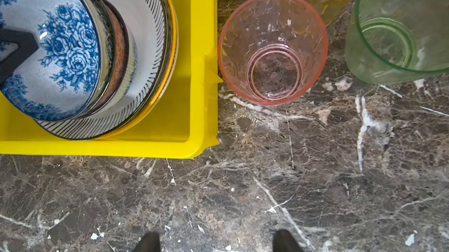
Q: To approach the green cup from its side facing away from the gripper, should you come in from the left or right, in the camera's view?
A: Right
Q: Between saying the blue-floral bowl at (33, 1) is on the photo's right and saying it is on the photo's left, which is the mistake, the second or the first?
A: The first
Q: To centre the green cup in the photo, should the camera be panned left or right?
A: Right
